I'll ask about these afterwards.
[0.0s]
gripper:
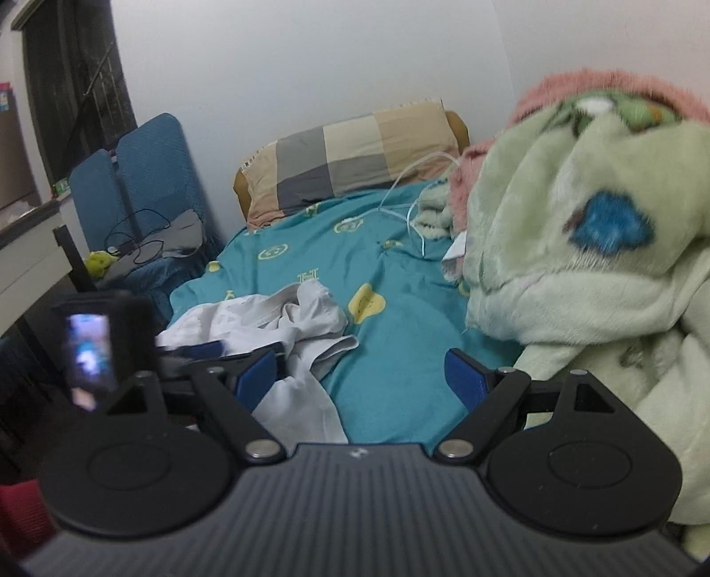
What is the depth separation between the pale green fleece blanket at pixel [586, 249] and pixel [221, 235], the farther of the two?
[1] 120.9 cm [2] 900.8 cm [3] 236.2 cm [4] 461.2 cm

[1] 120.9 cm

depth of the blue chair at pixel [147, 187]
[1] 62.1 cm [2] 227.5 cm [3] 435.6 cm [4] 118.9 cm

[4] 118.9 cm

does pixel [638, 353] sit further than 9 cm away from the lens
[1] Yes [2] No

[1] Yes

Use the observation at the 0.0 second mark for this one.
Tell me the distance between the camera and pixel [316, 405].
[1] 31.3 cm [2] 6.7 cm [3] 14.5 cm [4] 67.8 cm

[1] 31.3 cm

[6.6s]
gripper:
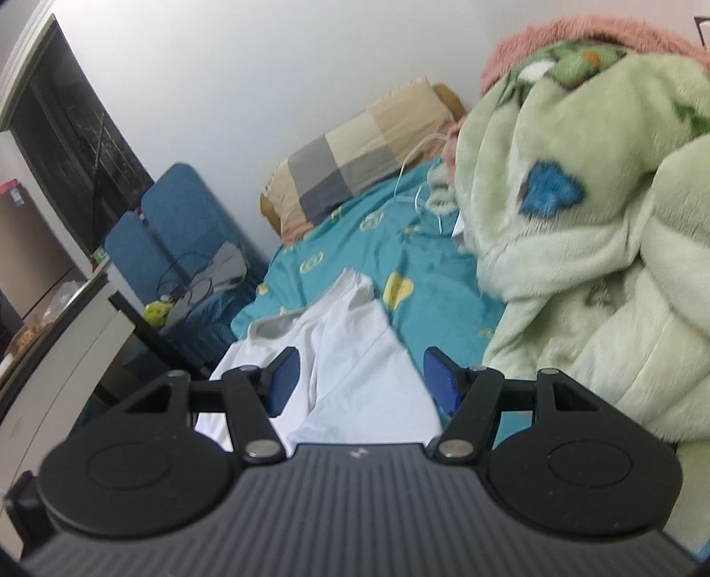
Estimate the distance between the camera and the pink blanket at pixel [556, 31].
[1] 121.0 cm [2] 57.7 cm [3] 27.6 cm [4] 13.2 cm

[3] 27.6 cm

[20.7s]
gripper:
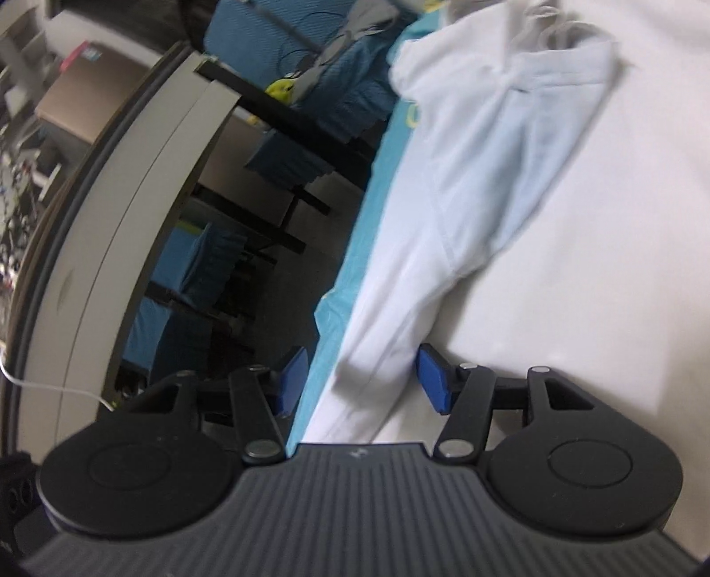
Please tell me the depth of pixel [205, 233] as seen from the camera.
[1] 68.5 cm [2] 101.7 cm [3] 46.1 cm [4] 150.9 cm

[4] 150.9 cm

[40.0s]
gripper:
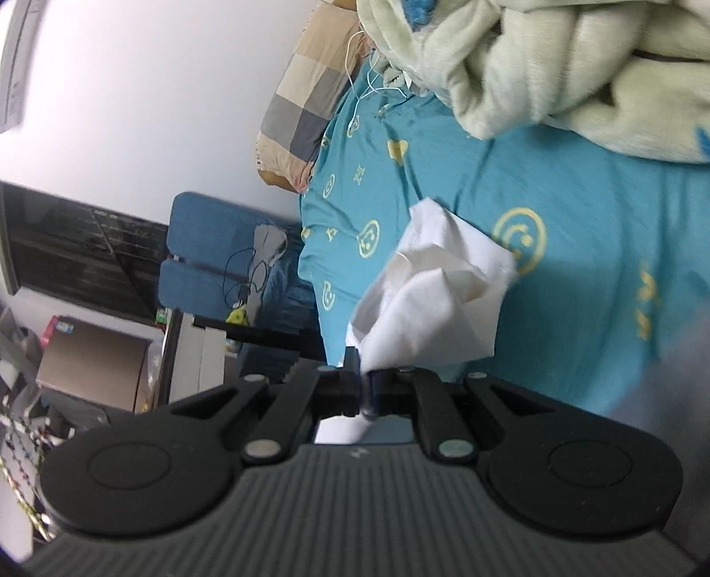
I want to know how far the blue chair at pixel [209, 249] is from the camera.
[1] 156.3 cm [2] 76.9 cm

[1] 156.3 cm

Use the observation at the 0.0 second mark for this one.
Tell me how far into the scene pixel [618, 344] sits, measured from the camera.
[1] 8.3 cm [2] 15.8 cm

[2] 15.8 cm

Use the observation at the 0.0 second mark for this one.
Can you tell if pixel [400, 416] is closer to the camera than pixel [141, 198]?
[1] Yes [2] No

[1] Yes

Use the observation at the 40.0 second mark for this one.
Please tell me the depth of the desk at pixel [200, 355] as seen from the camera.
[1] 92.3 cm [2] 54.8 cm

[1] 92.3 cm

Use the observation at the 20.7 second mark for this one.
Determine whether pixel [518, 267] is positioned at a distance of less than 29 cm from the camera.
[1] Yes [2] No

[1] Yes

